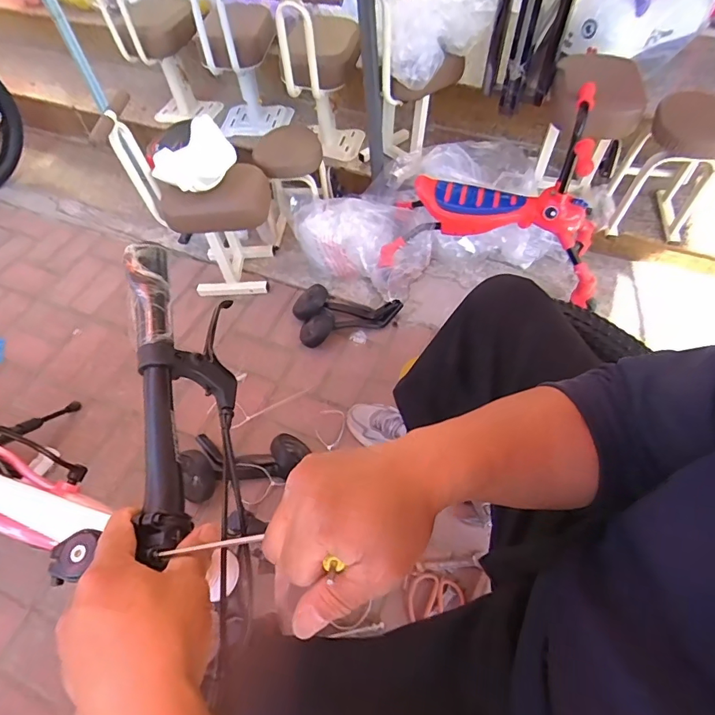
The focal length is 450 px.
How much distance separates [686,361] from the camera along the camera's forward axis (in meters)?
0.345

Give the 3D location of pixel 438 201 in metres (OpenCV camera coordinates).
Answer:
(0.205, -0.398, 1.147)

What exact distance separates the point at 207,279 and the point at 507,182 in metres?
0.885

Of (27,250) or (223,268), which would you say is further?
(27,250)

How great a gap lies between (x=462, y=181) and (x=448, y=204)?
96 millimetres

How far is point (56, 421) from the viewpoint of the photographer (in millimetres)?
1052

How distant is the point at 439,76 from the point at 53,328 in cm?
123.4

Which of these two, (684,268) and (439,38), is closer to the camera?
(439,38)

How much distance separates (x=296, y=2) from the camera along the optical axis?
3.238 ft

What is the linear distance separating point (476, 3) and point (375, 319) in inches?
30.76

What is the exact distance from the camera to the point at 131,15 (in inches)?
48.12

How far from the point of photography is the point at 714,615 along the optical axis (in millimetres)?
254

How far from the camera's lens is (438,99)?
1.389m

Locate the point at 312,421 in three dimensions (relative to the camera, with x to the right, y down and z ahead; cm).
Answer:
(-10.5, 14.7, 103.8)

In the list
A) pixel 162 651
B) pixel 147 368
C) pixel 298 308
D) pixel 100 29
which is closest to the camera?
pixel 162 651

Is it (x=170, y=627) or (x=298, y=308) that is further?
(x=298, y=308)

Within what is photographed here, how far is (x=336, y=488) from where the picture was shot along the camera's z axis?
266 millimetres

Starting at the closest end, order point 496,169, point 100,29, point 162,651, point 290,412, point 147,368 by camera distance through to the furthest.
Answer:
point 162,651, point 147,368, point 290,412, point 496,169, point 100,29

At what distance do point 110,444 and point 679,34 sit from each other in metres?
1.922

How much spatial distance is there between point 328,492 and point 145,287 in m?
0.275

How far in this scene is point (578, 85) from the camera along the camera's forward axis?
3.578 feet

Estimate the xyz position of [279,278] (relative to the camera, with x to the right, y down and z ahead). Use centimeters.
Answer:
(-22.7, -23.0, 131.4)

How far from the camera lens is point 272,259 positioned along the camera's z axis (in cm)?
134.8
